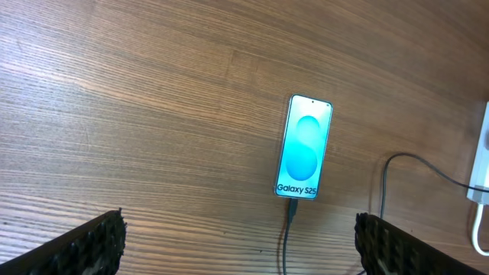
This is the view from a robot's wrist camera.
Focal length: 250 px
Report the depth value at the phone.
14.1 inches.
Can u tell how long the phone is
5.7 inches.
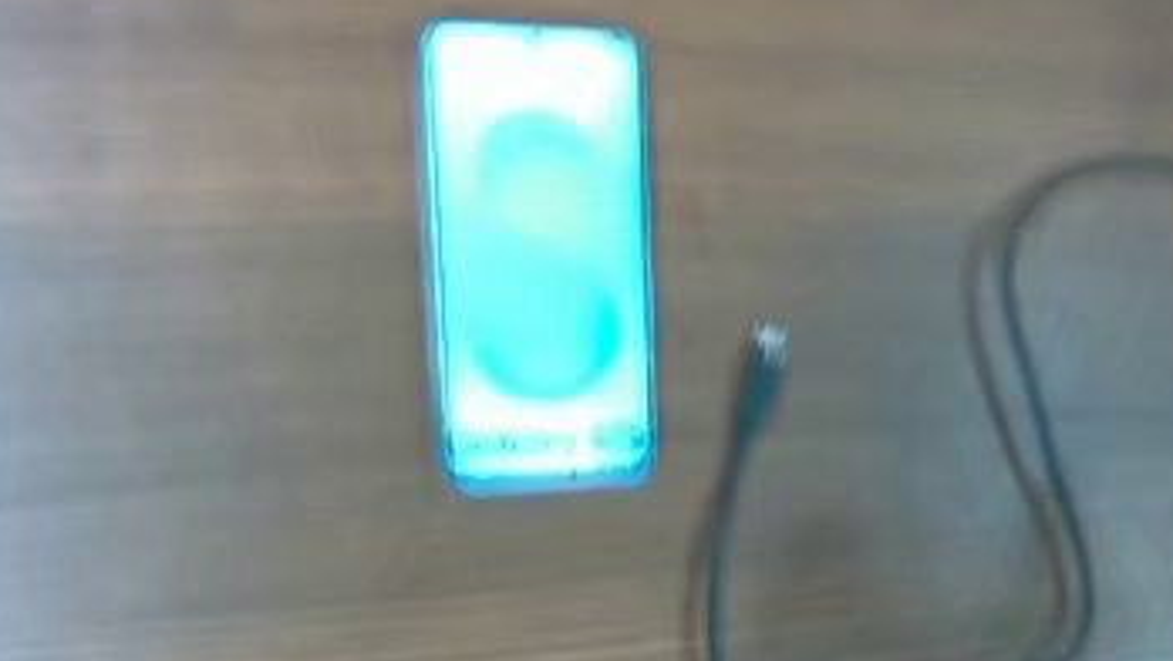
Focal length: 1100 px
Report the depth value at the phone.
14.5 inches.
